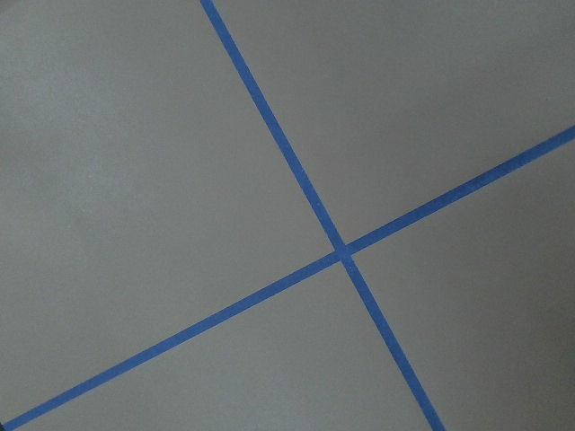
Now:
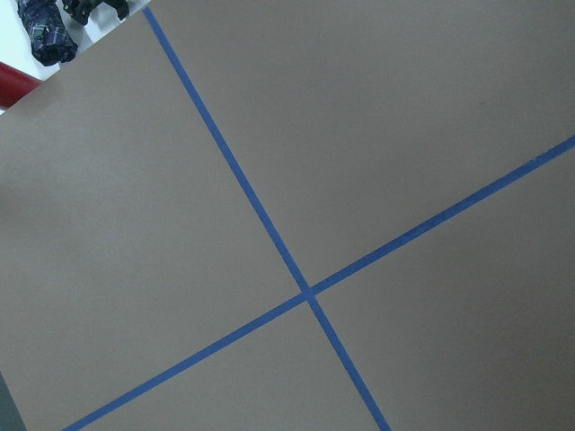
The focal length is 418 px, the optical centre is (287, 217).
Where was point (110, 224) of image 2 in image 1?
[93, 160]
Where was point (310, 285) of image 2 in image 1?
[346, 242]
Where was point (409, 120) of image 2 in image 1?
[484, 36]
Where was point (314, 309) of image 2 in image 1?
[350, 271]
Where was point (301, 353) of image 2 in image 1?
[331, 324]
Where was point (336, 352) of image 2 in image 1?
[375, 324]
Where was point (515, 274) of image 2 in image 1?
out of view
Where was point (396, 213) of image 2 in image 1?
[461, 155]
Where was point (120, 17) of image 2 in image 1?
out of view
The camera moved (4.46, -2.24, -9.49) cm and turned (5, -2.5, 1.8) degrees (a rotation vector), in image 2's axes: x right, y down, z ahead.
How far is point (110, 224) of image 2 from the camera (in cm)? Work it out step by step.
Same point in image 1: (93, 160)
Lens distortion: small
With the camera's turn undone = (93, 160) rotated by (-5, 2.5, -1.8) degrees = (115, 203)
Parallax in y = 203 - 224 = -21 px
Pixels from centre = 203 - 217 = -14 px
Depth = (focal length · move down - pixels from centre · move ahead) / parallax = (418 · (-2.24) - (-14) · (-9.49)) / (-21) = (-936.32 - 132.86) / (-21) = -1069.18 / (-21) = 50.9 cm
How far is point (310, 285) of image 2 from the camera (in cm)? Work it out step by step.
Same point in image 1: (346, 242)
Lens distortion: small
With the camera's turn undone = (346, 242) rotated by (-5, 2.5, -1.8) degrees = (367, 277)
Parallax in x = 367 - 310 = 57 px
Pixels from centre = 367 - 287 = 80 px
Depth = (focal length · move right - pixels from centre · move ahead) / parallax = (418 · 4.46 - 80 · (-9.49)) / 57 = (1864.28 - (-759.2)) / 57 = 2623.48 / 57 = 46.0 cm
